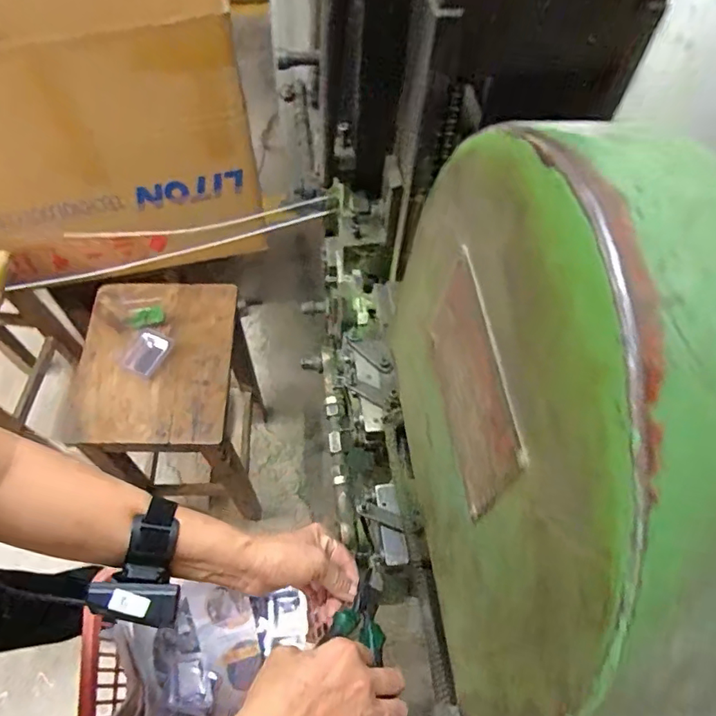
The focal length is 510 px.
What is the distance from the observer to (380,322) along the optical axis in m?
0.62

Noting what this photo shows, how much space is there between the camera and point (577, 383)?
0.605ft

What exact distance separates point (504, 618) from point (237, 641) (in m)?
0.69

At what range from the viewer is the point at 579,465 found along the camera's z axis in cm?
18.1

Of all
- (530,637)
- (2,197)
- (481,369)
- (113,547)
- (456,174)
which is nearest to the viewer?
(530,637)

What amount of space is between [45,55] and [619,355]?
114.1cm

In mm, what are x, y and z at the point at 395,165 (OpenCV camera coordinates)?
(40, -206, 622)

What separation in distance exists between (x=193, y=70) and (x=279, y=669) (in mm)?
1008

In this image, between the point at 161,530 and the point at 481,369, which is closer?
the point at 481,369

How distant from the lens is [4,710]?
0.95 metres

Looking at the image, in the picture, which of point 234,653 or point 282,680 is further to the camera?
point 234,653

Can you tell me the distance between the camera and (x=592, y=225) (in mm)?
184

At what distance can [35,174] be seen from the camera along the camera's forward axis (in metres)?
1.06

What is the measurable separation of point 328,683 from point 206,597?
548mm

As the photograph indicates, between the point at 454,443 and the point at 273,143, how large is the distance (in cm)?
186.9

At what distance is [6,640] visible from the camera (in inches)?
31.92

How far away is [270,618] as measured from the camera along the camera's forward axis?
0.83 metres

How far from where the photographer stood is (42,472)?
362 mm

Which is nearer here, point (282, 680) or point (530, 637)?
point (530, 637)

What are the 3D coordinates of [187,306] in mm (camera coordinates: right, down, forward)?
(-309, -82, 940)

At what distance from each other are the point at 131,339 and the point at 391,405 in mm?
570

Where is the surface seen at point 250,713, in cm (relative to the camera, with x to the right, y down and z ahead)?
(-6.6, 22.2, 28.1)

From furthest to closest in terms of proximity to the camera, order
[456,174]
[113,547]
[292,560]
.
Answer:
[292,560] → [113,547] → [456,174]
